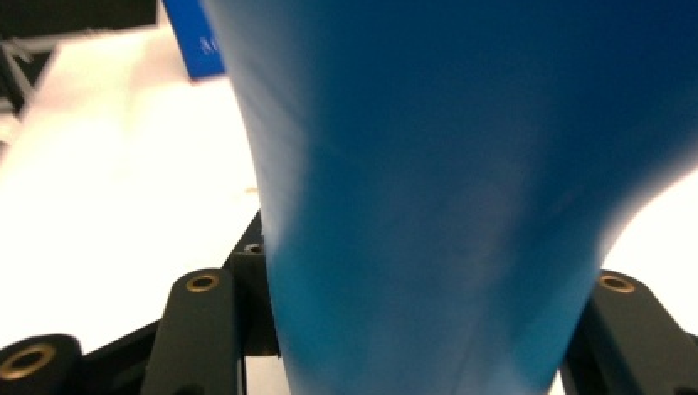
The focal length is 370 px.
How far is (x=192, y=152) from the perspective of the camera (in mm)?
259

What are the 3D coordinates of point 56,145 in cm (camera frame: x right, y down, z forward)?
(-22.2, -4.0, 27.6)

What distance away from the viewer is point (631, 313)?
66 mm

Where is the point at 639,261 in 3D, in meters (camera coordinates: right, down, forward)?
(0.140, 0.031, 0.174)

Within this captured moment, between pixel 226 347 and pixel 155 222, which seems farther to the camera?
pixel 155 222

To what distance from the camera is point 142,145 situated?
0.270m

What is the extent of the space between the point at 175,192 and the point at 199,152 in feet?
0.142

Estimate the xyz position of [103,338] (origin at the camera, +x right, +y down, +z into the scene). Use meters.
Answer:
(-0.104, 0.060, 0.155)

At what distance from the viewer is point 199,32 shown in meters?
0.334

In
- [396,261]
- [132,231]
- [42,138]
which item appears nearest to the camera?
[396,261]

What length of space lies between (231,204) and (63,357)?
6.34 inches

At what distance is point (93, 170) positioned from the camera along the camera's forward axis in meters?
0.249

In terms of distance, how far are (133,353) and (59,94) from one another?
388mm

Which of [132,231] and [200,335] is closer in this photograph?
[200,335]

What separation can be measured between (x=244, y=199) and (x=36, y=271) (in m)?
0.108

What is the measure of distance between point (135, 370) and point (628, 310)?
0.302 ft

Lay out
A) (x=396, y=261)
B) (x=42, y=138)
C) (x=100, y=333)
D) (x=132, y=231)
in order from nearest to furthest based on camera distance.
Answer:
(x=396, y=261)
(x=100, y=333)
(x=132, y=231)
(x=42, y=138)

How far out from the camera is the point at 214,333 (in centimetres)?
6.3

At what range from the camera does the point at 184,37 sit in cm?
33.3

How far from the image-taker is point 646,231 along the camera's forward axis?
0.618 feet

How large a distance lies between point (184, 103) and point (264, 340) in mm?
292

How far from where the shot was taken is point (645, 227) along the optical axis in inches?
7.50

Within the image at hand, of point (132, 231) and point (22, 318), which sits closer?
point (22, 318)
